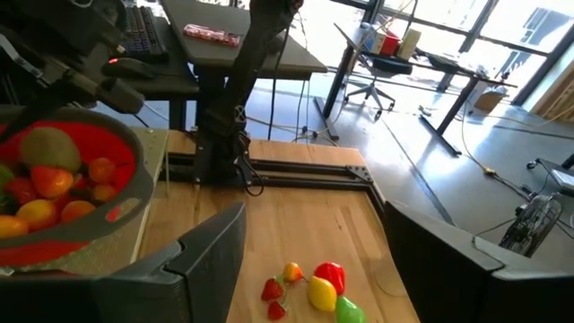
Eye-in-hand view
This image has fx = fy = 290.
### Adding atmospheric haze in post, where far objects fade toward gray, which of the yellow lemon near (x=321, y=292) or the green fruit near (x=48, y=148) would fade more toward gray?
the yellow lemon

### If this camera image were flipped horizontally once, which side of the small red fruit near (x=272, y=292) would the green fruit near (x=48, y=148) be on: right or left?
right

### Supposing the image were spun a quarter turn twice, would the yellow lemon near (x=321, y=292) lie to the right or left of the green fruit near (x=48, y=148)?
left

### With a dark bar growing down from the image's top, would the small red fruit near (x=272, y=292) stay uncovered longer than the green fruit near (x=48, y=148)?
yes

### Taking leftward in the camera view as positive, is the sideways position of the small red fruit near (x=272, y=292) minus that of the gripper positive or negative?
positive

